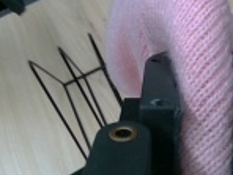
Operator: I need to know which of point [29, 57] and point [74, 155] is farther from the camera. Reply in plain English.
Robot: From the camera's viewpoint, the farther of point [29, 57] and point [74, 155] is point [29, 57].
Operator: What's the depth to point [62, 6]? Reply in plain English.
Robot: In camera coordinates, point [62, 6] has a depth of 625 mm.
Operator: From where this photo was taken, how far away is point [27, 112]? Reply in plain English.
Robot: Seen from the camera, point [27, 112] lies at a depth of 528 mm.
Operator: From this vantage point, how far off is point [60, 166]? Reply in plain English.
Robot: The distance between the lens and point [60, 166] is 473 mm.
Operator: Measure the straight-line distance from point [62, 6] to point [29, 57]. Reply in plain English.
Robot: Measured in 3D, the distance from point [62, 6] to point [29, 57] is 114 mm.
